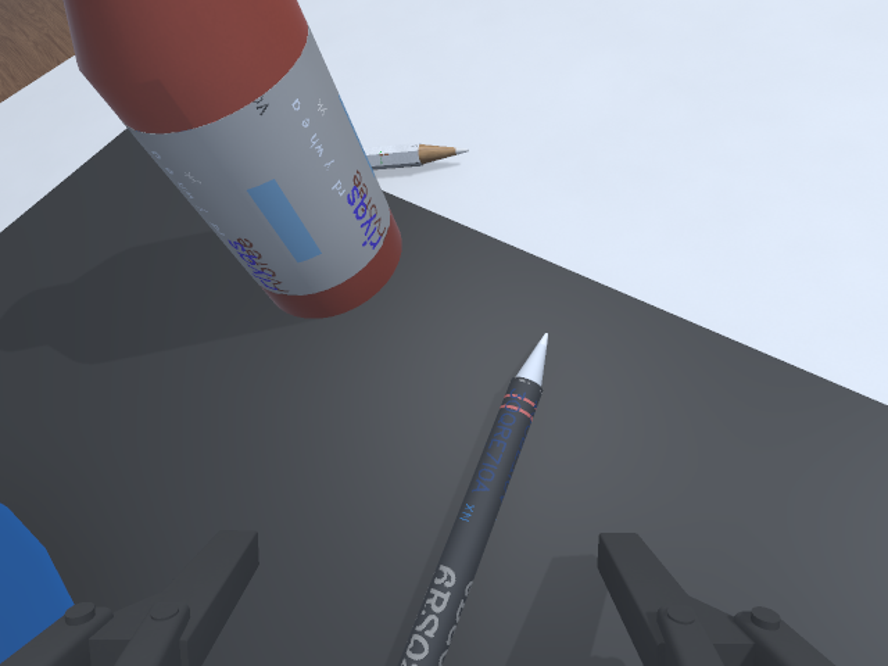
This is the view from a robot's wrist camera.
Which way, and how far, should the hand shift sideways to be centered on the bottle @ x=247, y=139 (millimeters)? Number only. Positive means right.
-47
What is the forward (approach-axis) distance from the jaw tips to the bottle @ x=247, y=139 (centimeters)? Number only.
2.6
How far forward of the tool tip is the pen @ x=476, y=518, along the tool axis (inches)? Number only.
0.5
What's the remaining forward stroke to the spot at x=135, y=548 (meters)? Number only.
0.040
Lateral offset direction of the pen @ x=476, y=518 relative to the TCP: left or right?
right
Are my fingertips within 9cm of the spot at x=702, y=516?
Yes.
